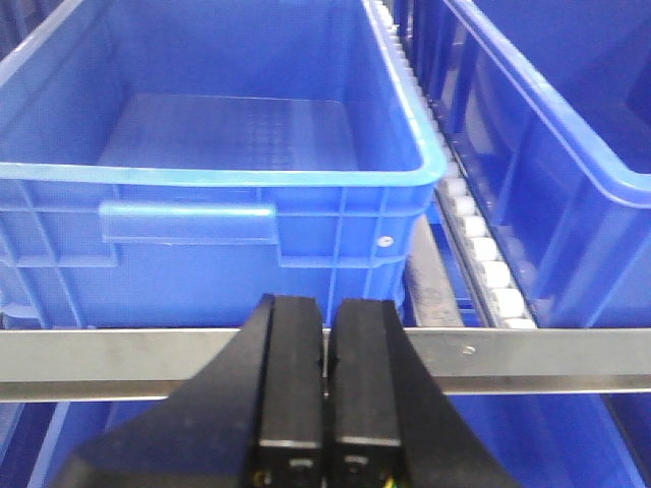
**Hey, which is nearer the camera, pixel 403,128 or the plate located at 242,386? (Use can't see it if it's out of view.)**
can't see it

**How much farther away does pixel 341,188 sit than pixel 253,338?**
Roughly 20.8 centimetres

